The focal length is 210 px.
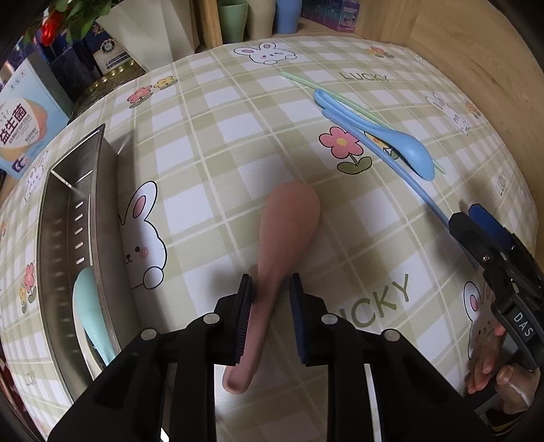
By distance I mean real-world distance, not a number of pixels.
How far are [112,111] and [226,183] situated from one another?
246mm

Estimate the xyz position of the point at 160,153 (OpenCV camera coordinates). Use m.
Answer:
(-0.103, -0.067, 0.168)

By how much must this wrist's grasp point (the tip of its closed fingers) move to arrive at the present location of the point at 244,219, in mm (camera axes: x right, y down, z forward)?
(-18, -39, 14)

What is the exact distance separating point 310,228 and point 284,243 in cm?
2.1

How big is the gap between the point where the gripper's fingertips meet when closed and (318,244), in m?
0.040

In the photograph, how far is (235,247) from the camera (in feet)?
0.453

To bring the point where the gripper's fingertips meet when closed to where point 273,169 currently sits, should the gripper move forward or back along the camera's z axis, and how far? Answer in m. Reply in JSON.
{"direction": "forward", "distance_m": 0.029}

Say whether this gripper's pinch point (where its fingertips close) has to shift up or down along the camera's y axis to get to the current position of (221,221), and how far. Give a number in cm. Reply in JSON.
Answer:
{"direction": "up", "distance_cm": 3.8}

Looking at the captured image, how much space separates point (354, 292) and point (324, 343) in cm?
6.9

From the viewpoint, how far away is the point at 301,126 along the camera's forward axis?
17.7cm

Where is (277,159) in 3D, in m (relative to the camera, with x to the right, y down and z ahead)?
(0.006, -0.054, 0.163)

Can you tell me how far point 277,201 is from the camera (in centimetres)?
14.1

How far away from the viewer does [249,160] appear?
0.532ft

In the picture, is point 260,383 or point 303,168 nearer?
point 260,383

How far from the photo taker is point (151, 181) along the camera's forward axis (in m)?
0.157

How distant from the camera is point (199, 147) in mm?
169

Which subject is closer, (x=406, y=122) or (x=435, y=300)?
(x=435, y=300)

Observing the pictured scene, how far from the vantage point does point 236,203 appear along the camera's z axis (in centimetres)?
14.9

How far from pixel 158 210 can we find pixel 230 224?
6.1cm

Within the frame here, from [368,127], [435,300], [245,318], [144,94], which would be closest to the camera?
[245,318]

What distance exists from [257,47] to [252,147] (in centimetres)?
24.0

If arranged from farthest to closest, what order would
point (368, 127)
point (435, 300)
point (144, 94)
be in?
point (144, 94), point (368, 127), point (435, 300)

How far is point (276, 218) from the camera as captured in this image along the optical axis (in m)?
0.136

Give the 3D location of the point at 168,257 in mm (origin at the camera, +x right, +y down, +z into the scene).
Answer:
(-73, 22, 135)

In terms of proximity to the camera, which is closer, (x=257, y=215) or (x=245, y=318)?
(x=245, y=318)

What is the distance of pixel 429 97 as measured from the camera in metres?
0.222

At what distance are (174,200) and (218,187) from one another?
0.037m
